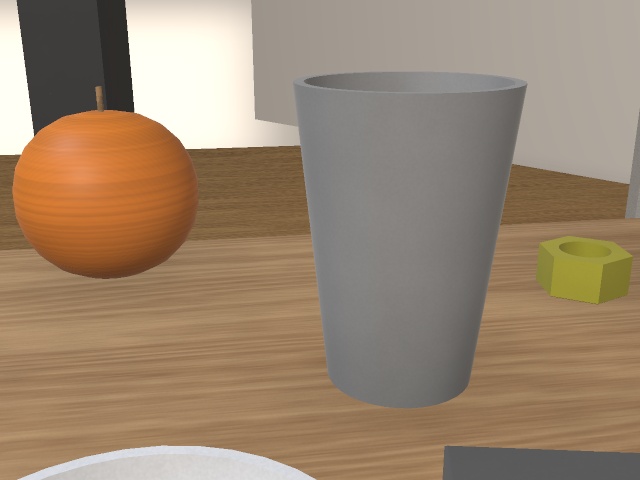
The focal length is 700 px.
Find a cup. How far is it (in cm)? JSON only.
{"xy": [405, 222], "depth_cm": 18.3}
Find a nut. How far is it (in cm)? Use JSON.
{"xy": [583, 271], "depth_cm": 27.9}
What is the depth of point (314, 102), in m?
0.184
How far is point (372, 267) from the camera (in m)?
0.191
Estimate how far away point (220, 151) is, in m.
4.253
